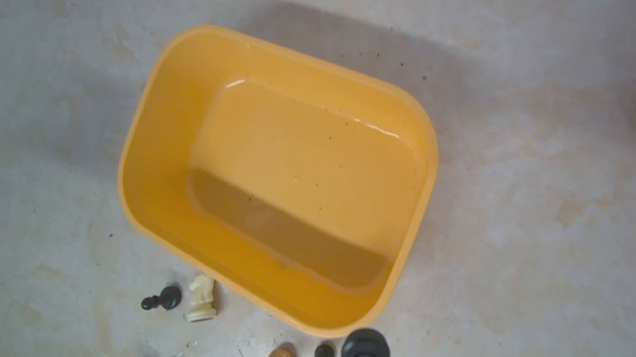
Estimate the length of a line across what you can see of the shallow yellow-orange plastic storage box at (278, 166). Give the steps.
True size ~ 16.0 cm
Edge pixels: (233, 288), (318, 60)
Size in pixels = sqrt((318 - 233)**2 + (288 - 60)**2) = 243 px
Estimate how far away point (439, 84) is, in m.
0.270
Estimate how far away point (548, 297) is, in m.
0.236
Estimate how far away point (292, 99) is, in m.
0.299
